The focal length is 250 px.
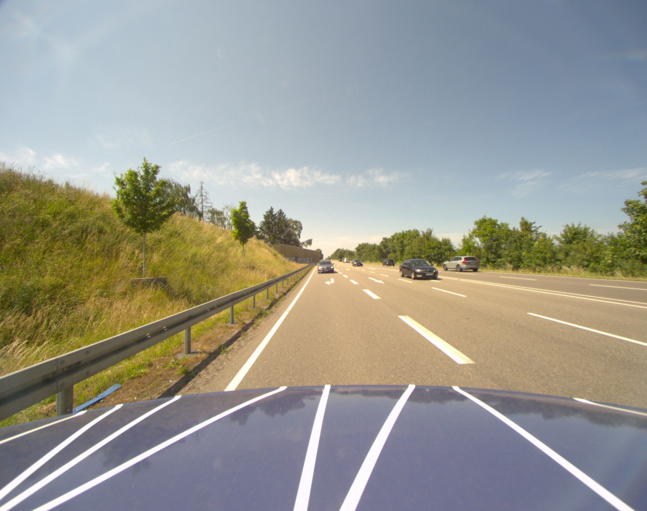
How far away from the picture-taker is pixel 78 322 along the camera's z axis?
7133mm

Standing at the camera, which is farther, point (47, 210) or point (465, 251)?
point (465, 251)

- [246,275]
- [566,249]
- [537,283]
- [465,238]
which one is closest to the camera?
[537,283]

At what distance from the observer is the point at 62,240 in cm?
965

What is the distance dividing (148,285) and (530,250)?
32824 millimetres

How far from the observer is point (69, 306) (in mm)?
7670

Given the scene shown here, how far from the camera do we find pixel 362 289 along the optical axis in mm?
13226

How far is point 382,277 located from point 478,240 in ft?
64.5

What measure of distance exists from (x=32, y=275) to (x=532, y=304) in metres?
15.7

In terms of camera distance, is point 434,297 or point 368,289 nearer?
point 434,297

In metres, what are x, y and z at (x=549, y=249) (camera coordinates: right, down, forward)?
(21.70, -0.53, 23.49)

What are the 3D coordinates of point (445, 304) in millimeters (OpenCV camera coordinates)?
(4310, 1722, 8661)

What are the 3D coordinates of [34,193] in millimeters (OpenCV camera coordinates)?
(-11739, -2482, 10418)

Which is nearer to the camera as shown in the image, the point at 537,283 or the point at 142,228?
the point at 142,228

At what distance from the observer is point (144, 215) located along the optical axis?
10.5 meters

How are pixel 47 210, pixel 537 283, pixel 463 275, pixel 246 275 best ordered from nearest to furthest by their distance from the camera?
pixel 47 210 → pixel 537 283 → pixel 246 275 → pixel 463 275

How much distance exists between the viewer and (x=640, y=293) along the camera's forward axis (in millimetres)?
9493

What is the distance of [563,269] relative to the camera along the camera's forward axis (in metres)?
22.5

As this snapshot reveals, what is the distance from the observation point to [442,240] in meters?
47.3

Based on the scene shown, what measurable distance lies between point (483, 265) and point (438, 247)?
24332 millimetres

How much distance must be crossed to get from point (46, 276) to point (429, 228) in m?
53.5

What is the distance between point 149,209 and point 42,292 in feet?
15.0

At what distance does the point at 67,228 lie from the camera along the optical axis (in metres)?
10.4
